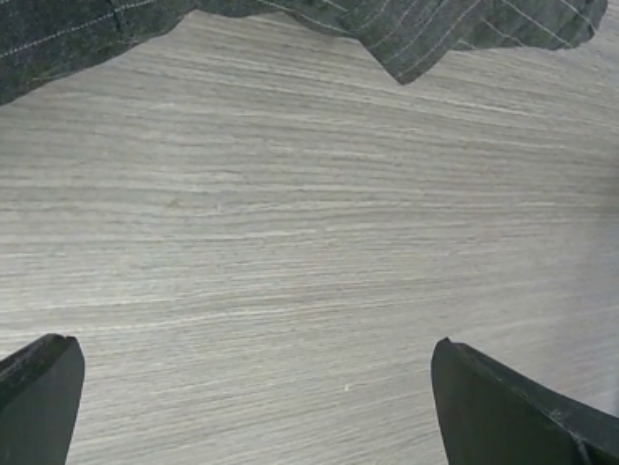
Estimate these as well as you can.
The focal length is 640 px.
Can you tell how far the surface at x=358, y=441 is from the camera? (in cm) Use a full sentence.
The z-distance from the camera to the surface at x=358, y=441 is 36.5 cm.
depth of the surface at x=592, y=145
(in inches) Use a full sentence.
The surface at x=592, y=145 has a depth from the camera of 16.6 in.
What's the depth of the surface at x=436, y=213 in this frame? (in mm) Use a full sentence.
The surface at x=436, y=213 sits 345 mm from the camera.
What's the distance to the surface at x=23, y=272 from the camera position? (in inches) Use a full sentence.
Along the camera's viewing axis, the surface at x=23, y=272 is 8.4 in out.
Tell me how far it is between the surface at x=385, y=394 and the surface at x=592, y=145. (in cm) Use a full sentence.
Measured in 3D, the distance from the surface at x=385, y=394 to the surface at x=592, y=145 is 21.0 cm.
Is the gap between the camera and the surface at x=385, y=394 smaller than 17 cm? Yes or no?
no
